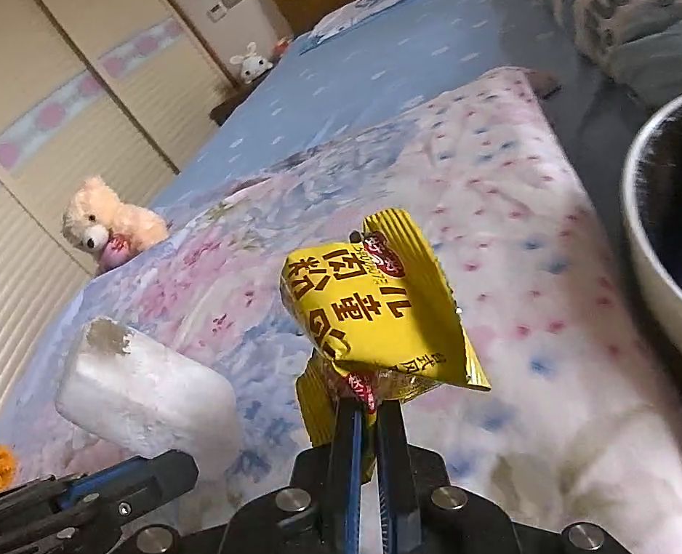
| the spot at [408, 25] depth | 119.6 cm |
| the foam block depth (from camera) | 15.5 cm |
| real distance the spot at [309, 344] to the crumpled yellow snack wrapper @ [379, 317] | 15.1 cm |
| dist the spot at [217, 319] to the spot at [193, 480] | 18.8 cm |
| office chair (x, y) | Not visible |
